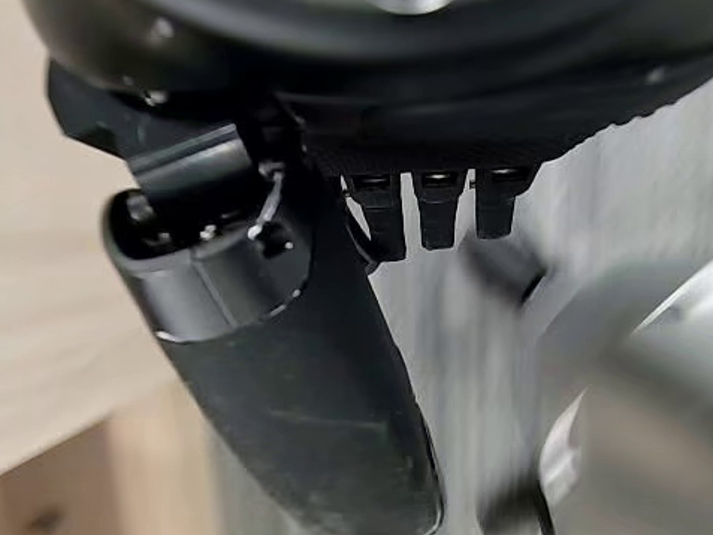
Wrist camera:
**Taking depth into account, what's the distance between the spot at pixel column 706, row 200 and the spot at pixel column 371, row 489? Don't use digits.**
Fifty-eight centimetres.

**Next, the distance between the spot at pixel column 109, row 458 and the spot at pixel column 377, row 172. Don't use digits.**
Seventy-two centimetres.

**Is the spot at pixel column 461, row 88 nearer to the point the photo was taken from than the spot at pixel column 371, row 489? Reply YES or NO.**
YES.

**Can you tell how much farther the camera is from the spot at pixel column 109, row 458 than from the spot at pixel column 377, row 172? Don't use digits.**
Fifty-six centimetres.

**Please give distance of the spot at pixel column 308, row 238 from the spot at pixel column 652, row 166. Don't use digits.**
Fifty-seven centimetres.

